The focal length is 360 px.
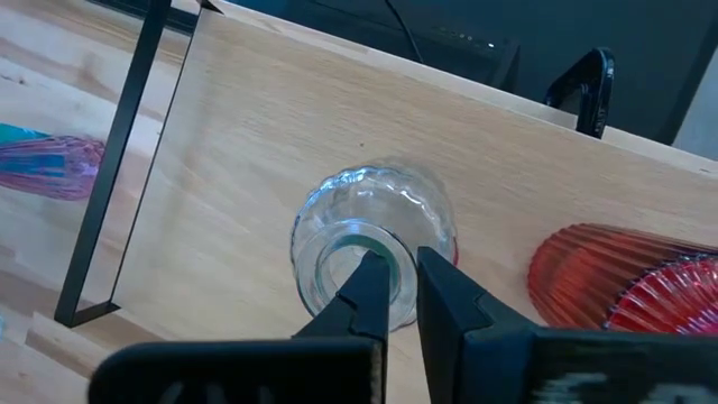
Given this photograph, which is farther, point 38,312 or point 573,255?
point 38,312

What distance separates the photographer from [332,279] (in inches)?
4.26

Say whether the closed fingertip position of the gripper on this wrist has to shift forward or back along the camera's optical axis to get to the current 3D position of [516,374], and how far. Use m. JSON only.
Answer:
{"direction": "back", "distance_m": 0.061}

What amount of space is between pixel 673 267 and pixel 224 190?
20.7 cm

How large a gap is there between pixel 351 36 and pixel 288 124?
0.56 meters

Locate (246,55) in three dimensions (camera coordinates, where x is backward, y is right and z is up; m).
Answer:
(-0.210, -0.069, 0.085)

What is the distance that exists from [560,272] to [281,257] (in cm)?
14.4

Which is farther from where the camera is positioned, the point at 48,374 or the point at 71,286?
the point at 48,374

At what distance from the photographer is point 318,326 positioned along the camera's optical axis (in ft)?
0.21

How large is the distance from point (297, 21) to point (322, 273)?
72.5 centimetres

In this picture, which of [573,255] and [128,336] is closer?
[573,255]

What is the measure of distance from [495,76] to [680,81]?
64.0 cm

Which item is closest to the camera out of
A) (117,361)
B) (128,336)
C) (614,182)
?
(117,361)

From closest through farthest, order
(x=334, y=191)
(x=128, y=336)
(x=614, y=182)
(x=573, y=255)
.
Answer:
1. (x=334, y=191)
2. (x=573, y=255)
3. (x=614, y=182)
4. (x=128, y=336)

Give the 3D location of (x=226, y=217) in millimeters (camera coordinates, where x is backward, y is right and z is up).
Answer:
(-217, -83, -9)

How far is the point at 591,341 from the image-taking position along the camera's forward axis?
0.04 meters

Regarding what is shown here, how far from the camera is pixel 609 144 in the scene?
17.6cm

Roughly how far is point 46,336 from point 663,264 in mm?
586

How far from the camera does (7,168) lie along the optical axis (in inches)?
12.58

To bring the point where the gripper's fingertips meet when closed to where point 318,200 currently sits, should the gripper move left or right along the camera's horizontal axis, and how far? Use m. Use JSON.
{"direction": "left", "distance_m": 0.027}

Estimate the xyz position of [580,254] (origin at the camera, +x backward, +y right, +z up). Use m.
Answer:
(-0.143, 0.085, -0.020)

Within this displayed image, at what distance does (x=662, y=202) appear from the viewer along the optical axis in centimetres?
17.2

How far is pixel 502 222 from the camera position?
7.38 inches

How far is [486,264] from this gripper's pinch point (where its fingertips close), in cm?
9.8

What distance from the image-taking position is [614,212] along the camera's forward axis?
177 mm

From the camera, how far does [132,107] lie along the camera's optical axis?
0.623ft

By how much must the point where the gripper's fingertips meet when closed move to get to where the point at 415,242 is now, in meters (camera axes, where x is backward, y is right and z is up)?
(-0.001, 0.004, 0.006)
